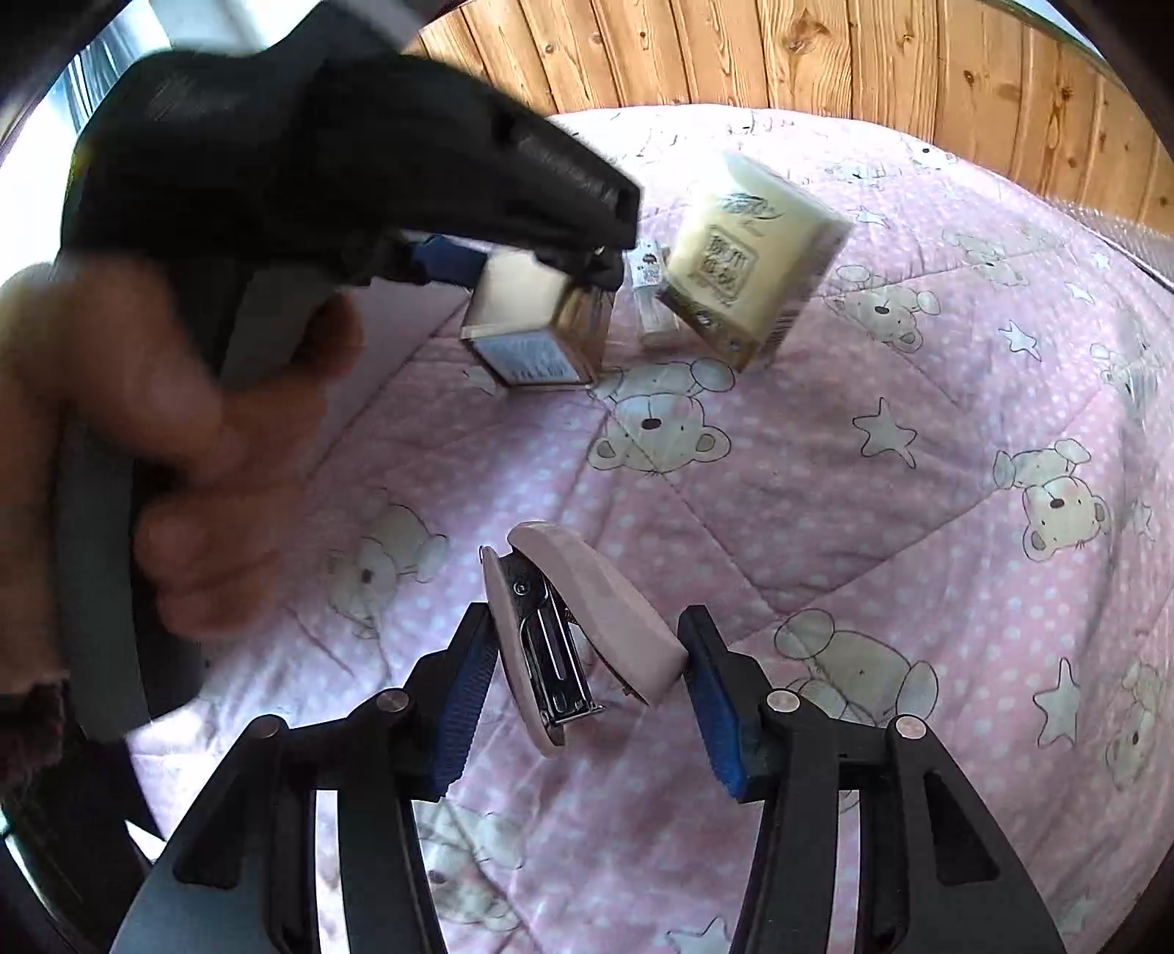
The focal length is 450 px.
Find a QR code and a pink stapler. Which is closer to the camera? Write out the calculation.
QR code: pixel (723, 263), depth ≈ 15.0 cm
Pink stapler: pixel (552, 588), depth ≈ 11.6 cm
Comparison: 11.6 < 15.0
Closer to the camera: pink stapler
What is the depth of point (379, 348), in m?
0.21
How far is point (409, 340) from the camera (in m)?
0.22
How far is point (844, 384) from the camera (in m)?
0.15
